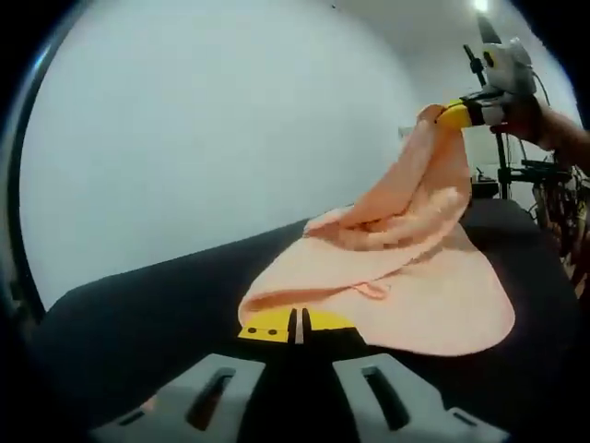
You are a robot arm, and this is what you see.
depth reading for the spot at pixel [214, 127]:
46.3 centimeters
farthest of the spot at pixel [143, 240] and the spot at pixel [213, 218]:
the spot at pixel [213, 218]
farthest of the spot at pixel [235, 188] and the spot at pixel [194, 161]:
the spot at pixel [235, 188]
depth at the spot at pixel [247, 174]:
53.8 centimeters
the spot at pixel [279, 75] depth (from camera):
57.8 centimeters
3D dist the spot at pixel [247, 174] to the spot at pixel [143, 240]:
34.3 centimeters
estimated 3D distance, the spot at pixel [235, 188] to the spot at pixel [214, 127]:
18.9 centimeters
